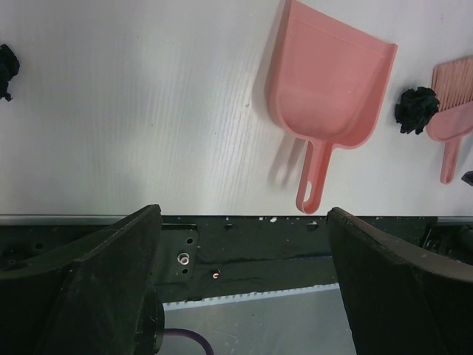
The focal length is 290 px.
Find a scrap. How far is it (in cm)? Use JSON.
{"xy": [417, 109], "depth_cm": 34.6}
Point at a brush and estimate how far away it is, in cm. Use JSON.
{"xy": [454, 103], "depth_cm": 40.4}
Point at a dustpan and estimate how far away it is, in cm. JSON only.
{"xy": [329, 89], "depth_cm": 32.2}
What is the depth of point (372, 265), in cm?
9.5
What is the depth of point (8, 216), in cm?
25.0
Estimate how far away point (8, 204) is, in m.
0.247
